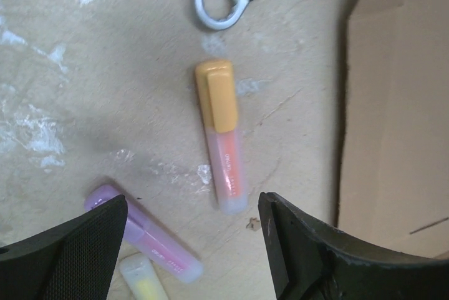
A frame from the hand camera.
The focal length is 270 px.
Input: left or right of the jaws: the cardboard seen at 406,181
Output: Right
Input: How far into the scene is the cardboard seen at 406,181, counting from the camera?
Output: Roughly 281 mm
